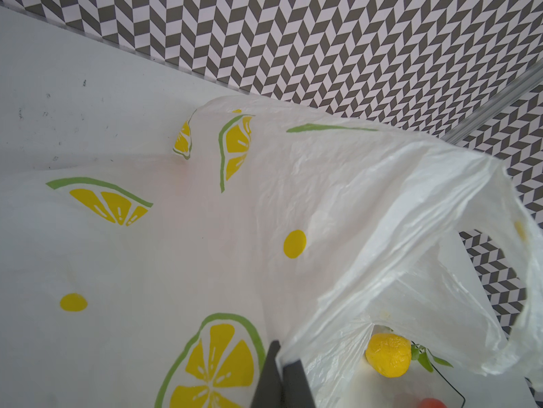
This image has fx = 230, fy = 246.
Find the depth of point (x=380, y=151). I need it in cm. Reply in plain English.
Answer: It's about 10.7 centimetres away.
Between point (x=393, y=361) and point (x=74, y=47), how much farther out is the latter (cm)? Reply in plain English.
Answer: About 7.1 centimetres further away.
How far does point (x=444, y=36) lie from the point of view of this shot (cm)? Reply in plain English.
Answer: Estimated at 50.7 centimetres.
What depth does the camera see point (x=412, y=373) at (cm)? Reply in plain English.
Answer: 35.8 centimetres or so.
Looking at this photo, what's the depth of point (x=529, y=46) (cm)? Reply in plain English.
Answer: It's roughly 55.2 centimetres from the lens.
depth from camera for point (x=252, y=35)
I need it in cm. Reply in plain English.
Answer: 44.3 centimetres, roughly.
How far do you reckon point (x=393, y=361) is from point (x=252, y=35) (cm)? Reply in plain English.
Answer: I get 55.4 centimetres.
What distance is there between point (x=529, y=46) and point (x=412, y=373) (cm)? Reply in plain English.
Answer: Somewhere around 72.8 centimetres.
